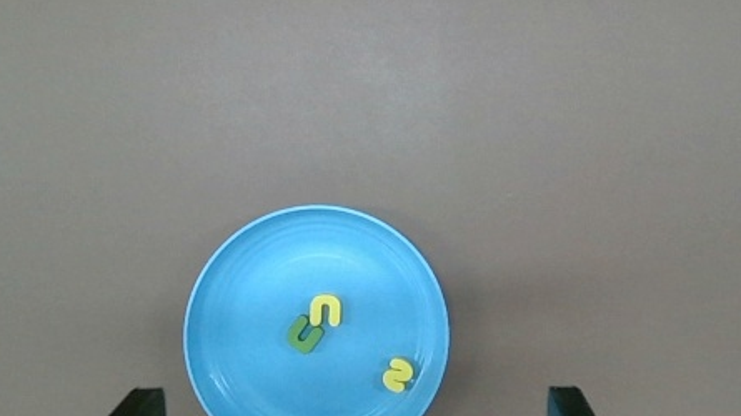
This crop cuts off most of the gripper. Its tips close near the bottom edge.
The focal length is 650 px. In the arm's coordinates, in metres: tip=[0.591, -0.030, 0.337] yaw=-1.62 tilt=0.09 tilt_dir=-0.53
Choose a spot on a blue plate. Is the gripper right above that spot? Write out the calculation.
Blue plate: pixel (243, 390)
Going straight down, the gripper lands at: (370, 233)
Error right in the picture ~ -0.100 m
Error up in the picture ~ -0.120 m
Picture right, in the arm's axes = (cos(yaw), sin(yaw)) = (cos(-1.62), sin(-1.62)) = (-0.049, -0.999)
Picture up, in the arm's axes = (-sin(yaw), cos(yaw)) = (0.999, -0.049)
Move = error right * picture right + error up * picture up = -0.100 * (-0.049, -0.999) + (-0.120) * (0.999, -0.049) = (-0.115, 0.106) m
Goal = tip + move = (0.591, -0.030) + (-0.115, 0.106) = (0.476, 0.076) m
Distance to move = sqrt((-0.115)**2 + 0.106**2) = 0.156 m
Lined up (within 0.02 m)? 0.156 >= 0.02, so no
